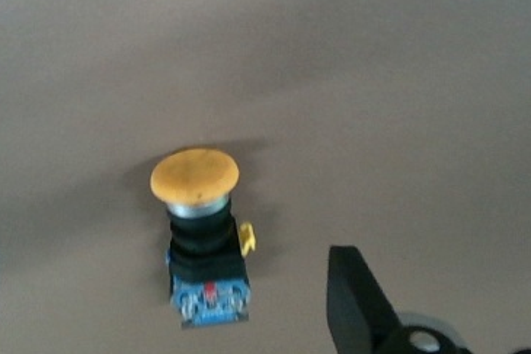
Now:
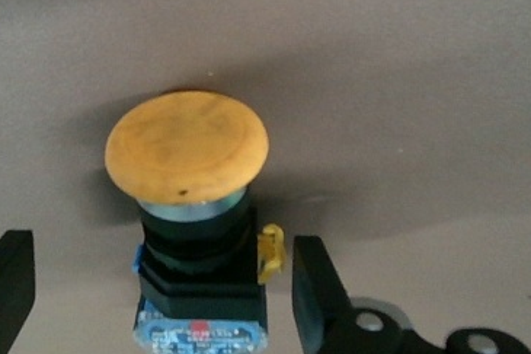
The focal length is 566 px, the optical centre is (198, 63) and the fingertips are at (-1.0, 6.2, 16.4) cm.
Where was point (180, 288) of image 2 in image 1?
[197, 263]
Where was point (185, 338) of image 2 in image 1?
[202, 300]
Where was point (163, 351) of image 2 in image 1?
[189, 313]
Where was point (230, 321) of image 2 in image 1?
[227, 281]
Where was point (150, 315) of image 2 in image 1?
[179, 285]
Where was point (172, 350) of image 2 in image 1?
[194, 311]
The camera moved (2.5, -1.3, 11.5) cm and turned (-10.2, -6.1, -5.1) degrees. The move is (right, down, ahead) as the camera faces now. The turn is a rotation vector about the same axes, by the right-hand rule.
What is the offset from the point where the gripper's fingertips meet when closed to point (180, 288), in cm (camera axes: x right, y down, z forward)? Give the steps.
Match in image 1: (197, 263)
Lens distortion: small
With the camera's turn undone = (197, 263) rotated by (10.2, 6.1, 5.1) degrees = (244, 158)
Parallax in y = 158 - 288 = -130 px
Pixels from centre = 158 - 63 = 95 px
Depth = (focal length * move down - pixels from centre * move ahead) / parallax = (566 * (-1.3) - 95 * 11.5) / (-130) = (-735.8 - 1092.5) / (-130) = -1828.3 / (-130) = 14.1 cm
Right of the camera = (x - centre x) * depth / focal length = (180 - 198) * 14.1 / 566 = -0.4 cm
Down from the camera = (y - centre y) * depth / focal length = (288 - 63) * 14.1 / 566 = 5.6 cm
Offset = (right, down, depth) - fingertips = (-0.4, 5.6, 14.1) - (-1.0, 6.2, 16.4) = (0.6, -0.6, -2.3) cm
Would the fingertips close on that exact spot? yes
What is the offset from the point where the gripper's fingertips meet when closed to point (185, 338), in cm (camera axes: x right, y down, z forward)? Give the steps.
Match in image 1: (202, 300)
Lens distortion: small
With the camera's turn undone = (202, 300) rotated by (10.2, 6.1, 5.1) degrees = (245, 192)
Parallax in y = 192 - 338 = -146 px
Pixels from centre = 192 - 63 = 129 px
Depth = (focal length * move down - pixels from centre * move ahead) / parallax = (566 * (-1.3) - 129 * 11.5) / (-146) = (-735.8 - 1483.5) / (-146) = -2219.3 / (-146) = 15.2 cm
Right of the camera = (x - centre x) * depth / focal length = (185 - 198) * 15.2 / 566 = -0.3 cm
Down from the camera = (y - centre y) * depth / focal length = (338 - 63) * 15.2 / 566 = 7.4 cm
Offset = (right, down, depth) - fingertips = (-0.3, 7.4, 15.2) - (-1.0, 6.2, 16.4) = (0.7, 1.2, -1.2) cm
Would the fingertips close on that exact spot? maybe
